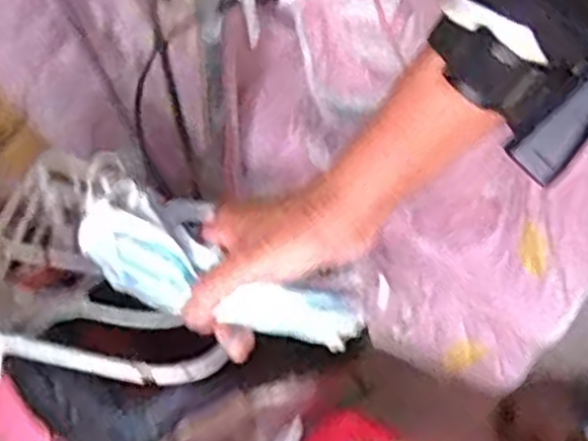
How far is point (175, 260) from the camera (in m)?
0.447
